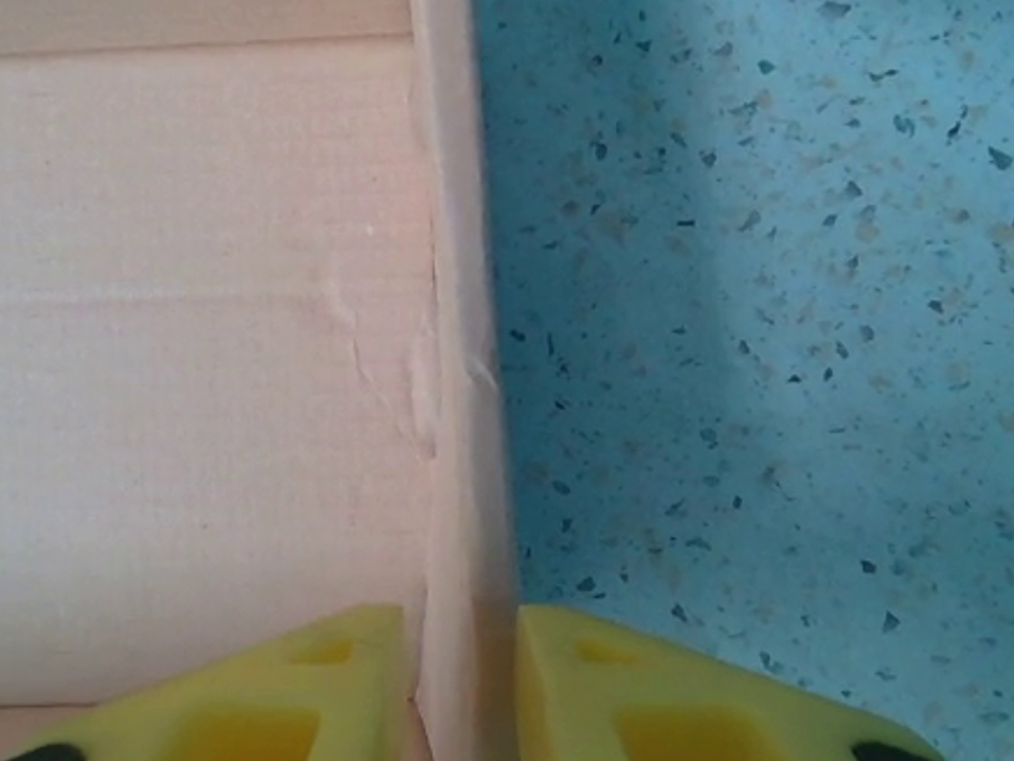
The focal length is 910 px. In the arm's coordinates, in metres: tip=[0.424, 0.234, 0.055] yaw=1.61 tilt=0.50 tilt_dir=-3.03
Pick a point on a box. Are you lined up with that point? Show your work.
Box: at (101, 333)
Where the gripper would land: (461, 647)
Offset right in the image ≈ -0.057 m
Offset up in the image ≈ 0.033 m
Image right, in the arm's axes = (cos(yaw), sin(yaw)) = (cos(1.61), sin(1.61)) = (-0.039, 0.999)
Image up, in the arm's axes = (-sin(yaw), cos(yaw)) = (-0.999, -0.039)
Move = offset right × image right + offset up × image up = -0.057 × (-0.039, 0.999) + 0.033 × (-0.999, -0.039) = (-0.031, -0.058) m
New position = tip + move = (0.424, 0.234) + (-0.031, -0.058) = (0.393, 0.176) m
Length of the move = √((-0.031)² + (-0.058)²) = 0.066 m
Lined up (within 0.02 m)? 0.066 ≥ 0.02, so no
